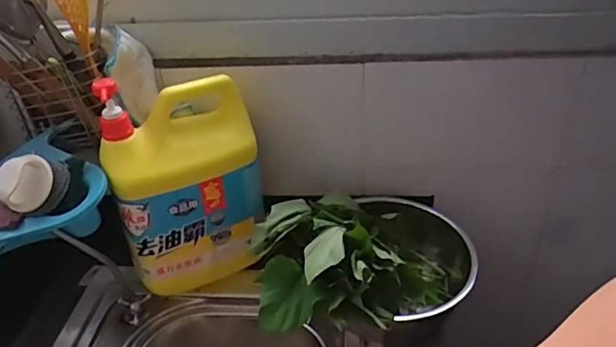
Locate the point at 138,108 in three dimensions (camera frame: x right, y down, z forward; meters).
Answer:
(-0.243, -0.093, 0.735)

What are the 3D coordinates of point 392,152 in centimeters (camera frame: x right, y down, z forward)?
(15.1, -3.7, 91.7)

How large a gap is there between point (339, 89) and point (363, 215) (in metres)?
0.196

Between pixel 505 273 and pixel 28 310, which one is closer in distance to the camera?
pixel 28 310

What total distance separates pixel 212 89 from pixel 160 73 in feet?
0.361

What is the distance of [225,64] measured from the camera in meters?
0.751

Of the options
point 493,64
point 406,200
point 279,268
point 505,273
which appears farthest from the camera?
point 505,273

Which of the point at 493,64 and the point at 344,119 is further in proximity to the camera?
the point at 344,119

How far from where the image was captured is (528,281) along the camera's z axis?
2.934 ft

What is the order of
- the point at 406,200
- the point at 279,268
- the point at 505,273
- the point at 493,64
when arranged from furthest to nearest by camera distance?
the point at 505,273
the point at 406,200
the point at 493,64
the point at 279,268

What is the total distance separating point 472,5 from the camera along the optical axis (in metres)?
0.700

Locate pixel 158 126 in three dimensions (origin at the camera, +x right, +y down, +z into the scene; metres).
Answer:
(-0.191, -0.060, 0.654)

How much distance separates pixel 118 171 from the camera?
0.641 metres

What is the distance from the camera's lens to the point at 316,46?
2.353 feet

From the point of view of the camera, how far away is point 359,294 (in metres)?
0.590

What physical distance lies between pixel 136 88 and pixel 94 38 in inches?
3.28

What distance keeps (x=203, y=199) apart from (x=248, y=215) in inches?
3.16

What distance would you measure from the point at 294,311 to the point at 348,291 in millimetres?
67

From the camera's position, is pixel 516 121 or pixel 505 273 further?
pixel 505 273

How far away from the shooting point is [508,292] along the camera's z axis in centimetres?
89.9

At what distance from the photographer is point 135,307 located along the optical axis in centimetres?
70.8

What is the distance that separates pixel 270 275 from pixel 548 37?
497 mm

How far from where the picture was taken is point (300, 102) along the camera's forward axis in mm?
827
